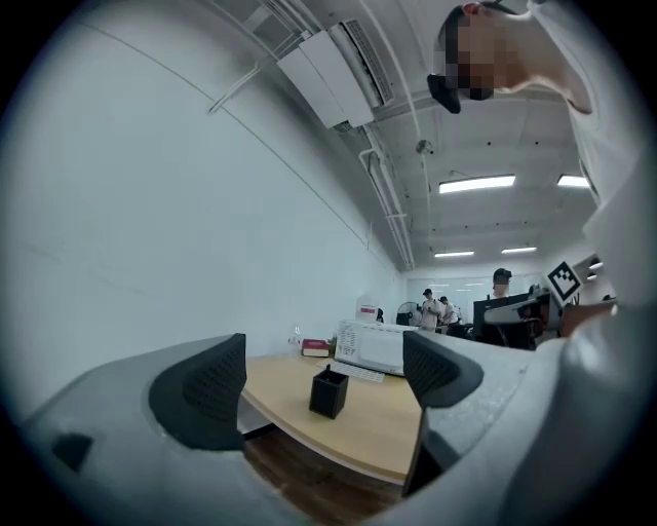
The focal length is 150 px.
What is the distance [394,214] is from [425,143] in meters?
1.410

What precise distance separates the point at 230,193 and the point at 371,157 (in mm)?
1823

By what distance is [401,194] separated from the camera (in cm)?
292.9

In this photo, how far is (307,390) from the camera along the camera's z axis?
1.577 feet

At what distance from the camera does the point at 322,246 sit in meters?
1.559

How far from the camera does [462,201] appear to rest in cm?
311.7

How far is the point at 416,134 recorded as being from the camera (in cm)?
188.6

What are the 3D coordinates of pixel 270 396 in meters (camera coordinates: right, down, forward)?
(-0.195, 0.459, 0.401)

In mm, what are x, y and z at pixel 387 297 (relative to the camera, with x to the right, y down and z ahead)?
(1566, 1001, 3887)

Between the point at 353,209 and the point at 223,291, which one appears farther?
the point at 353,209

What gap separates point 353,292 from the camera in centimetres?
213.5

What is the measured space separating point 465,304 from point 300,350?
6003mm

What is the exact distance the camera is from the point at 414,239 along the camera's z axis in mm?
5346

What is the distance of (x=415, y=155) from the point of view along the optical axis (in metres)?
2.302

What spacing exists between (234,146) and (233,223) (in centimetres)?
52.5

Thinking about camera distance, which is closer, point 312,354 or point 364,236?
point 312,354

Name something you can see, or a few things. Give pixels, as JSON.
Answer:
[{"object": "pen holder", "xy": [329, 393]}]

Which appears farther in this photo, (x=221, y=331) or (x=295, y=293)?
(x=295, y=293)
